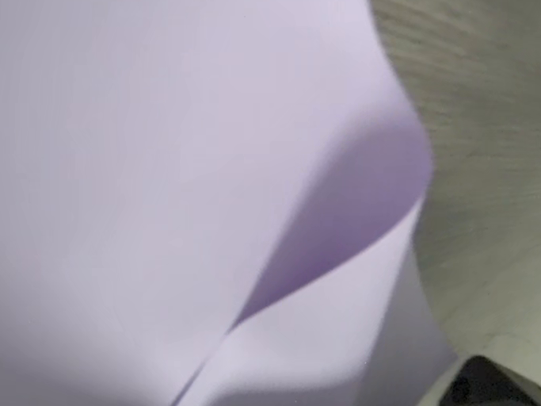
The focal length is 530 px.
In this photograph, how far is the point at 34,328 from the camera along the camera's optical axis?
6.7cm

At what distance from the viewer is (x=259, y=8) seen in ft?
0.257

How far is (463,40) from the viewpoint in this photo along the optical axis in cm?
14.0

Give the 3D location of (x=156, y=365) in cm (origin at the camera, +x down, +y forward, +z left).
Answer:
(2.6, 8.8, 2.0)

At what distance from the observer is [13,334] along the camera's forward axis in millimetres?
65

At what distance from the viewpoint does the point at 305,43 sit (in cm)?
9.0

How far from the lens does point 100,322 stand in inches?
2.99

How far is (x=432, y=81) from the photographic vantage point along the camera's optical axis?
5.25 inches

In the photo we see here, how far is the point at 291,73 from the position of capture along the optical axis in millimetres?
90

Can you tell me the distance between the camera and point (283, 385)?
0.120 m

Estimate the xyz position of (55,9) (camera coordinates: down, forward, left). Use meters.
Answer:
(-0.020, 0.055, 0.024)

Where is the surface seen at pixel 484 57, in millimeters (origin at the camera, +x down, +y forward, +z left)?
(-35, 153, -53)
